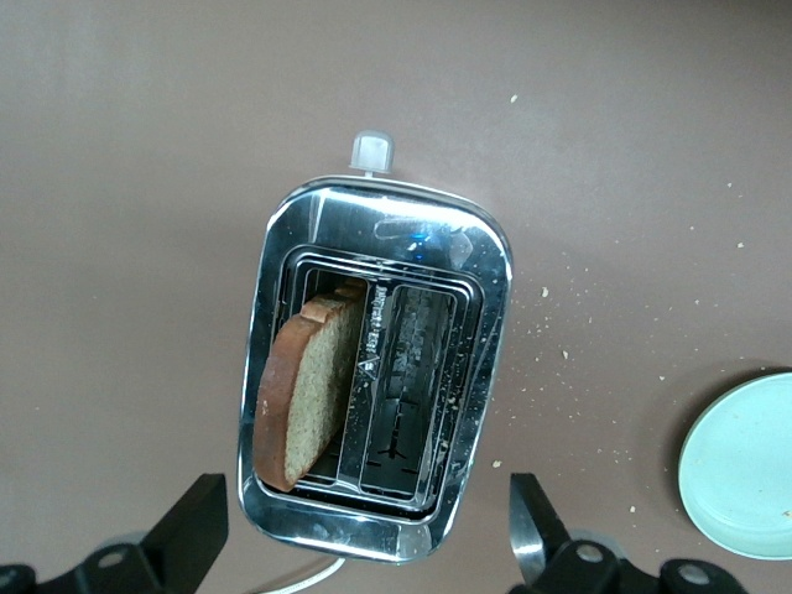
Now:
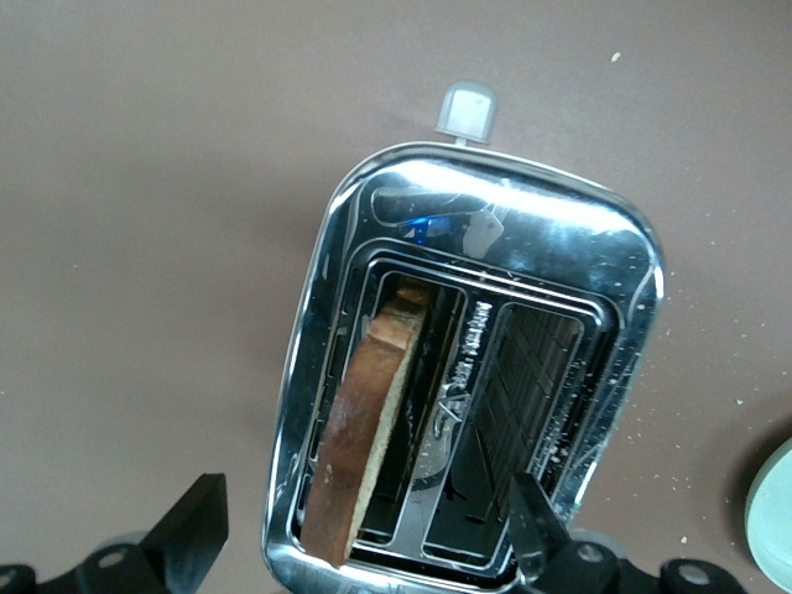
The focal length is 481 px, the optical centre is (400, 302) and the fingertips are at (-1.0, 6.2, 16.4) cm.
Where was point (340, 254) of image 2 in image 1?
[276, 258]
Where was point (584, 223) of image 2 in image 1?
[444, 223]
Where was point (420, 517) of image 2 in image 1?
[354, 460]
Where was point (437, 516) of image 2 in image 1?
[374, 466]
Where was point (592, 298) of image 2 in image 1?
[461, 278]
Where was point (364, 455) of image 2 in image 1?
[289, 392]
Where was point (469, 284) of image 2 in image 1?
[371, 274]
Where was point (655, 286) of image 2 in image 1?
[504, 265]
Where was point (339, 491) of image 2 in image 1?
[273, 419]
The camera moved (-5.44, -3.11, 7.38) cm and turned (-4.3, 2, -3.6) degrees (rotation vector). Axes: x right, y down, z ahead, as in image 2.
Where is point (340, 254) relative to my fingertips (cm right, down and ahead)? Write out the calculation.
Same point in image 1: (276, 258)
Lens distortion: small
Corrected for the turn = (276, 258) rotated by (4.3, -2, 3.6) degrees = (261, 212)
Parallax in x = 261 − 340 = -79 px
Pixels from centre = 261 − 400 = -139 px
Depth = (focal length × move right − pixels from centre × move ahead) / parallax = (481 × (-5.44) − (-139) × 7.38) / (-79) = (-2616.64 − (-1025.82)) / (-79) = -1590.82 / (-79) = 20.1 cm
Right of the camera = (x − centre x) × depth / focal length = (340 − 400) × 20.1 / 481 = -2.5 cm
Down from the camera = (y − centre y) × depth / focal length = (254 − 302) × 20.1 / 481 = -2.0 cm
From the fingertips = (right, down, depth) − fingertips = (-2.5, -2.0, 20.1) − (-1.0, 6.2, 16.4) = (-1.5, -8.2, 3.7) cm
Would closing now pinch that exact spot? no
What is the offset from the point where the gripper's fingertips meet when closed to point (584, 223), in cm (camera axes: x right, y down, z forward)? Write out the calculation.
Same point in image 1: (444, 223)
Lens distortion: small
Corrected for the turn = (444, 223) rotated by (4.3, -2, 3.6) degrees = (434, 188)
Parallax in x = 434 − 584 = -150 px
Pixels from centre = 434 − 400 = 34 px
Depth = (focal length × move right − pixels from centre × move ahead) / parallax = (481 × (-5.44) − 34 × 7.38) / (-150) = (-2616.64 − 250.92) / (-150) = -2867.56 / (-150) = 19.1 cm
Right of the camera = (x − centre x) × depth / focal length = (584 − 400) × 19.1 / 481 = 7.3 cm
Down from the camera = (y − centre y) × depth / focal length = (223 − 302) × 19.1 / 481 = -3.1 cm
From the fingertips = (right, down, depth) − fingertips = (7.3, -3.1, 19.1) − (-1.0, 6.2, 16.4) = (8.3, -9.3, 2.7) cm
Would closing now pinch that exact spot? no
